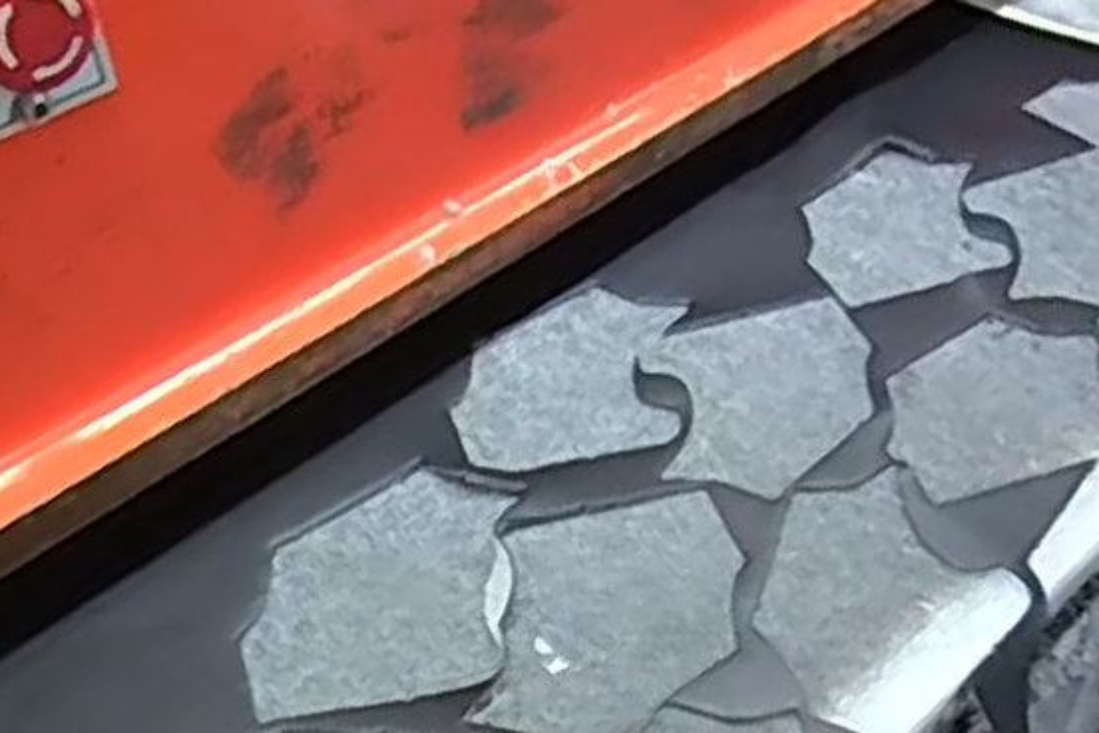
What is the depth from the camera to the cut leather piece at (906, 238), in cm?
70.9
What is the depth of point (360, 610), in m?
0.541
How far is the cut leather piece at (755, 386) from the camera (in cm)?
62.1
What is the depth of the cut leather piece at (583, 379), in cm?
63.4
